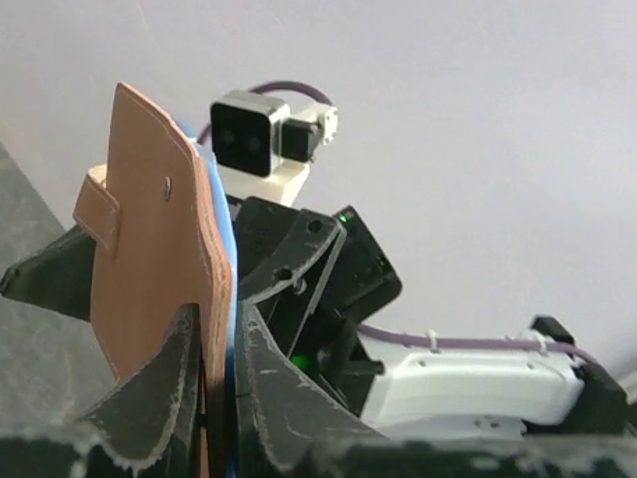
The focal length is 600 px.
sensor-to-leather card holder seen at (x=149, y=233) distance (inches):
7
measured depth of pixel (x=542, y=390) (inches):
20
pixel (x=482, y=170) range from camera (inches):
31
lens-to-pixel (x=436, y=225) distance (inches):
32
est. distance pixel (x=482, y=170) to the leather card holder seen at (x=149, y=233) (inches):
27
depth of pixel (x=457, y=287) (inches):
32
